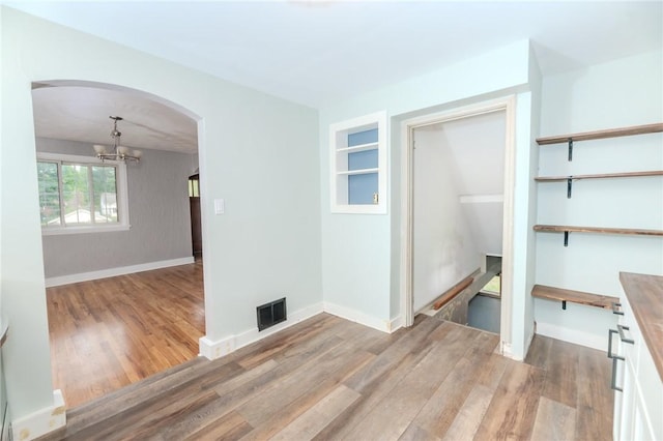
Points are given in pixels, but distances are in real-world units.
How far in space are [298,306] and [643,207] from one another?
304 centimetres

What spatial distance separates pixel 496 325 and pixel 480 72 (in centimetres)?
487

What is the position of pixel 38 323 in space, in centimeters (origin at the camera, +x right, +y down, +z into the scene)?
(-164, 58, 158)

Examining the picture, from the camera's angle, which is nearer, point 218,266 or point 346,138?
point 218,266

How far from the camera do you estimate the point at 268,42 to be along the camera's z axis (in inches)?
73.7

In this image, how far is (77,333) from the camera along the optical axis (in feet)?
9.50

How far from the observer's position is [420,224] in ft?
11.1

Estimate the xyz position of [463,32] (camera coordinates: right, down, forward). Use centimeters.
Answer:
(83, -118, 178)

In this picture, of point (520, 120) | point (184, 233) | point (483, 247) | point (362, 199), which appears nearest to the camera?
point (520, 120)

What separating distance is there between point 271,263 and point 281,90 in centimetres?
165

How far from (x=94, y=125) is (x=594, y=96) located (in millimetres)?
5691

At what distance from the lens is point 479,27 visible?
1724mm

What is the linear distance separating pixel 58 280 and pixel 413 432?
5.86 meters

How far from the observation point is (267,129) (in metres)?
2.71

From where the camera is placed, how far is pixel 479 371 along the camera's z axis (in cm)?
210

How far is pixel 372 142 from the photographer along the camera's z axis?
298 cm

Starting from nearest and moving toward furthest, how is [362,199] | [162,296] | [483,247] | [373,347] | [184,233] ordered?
[373,347]
[362,199]
[162,296]
[483,247]
[184,233]

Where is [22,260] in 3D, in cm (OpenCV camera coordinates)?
(-166, 21, 151)

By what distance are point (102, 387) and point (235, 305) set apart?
3.37ft

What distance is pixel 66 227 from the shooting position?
4852mm

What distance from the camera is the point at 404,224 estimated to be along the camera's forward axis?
280cm

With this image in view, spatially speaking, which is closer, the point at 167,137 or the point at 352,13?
the point at 352,13

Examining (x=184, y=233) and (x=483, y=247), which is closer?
(x=483, y=247)
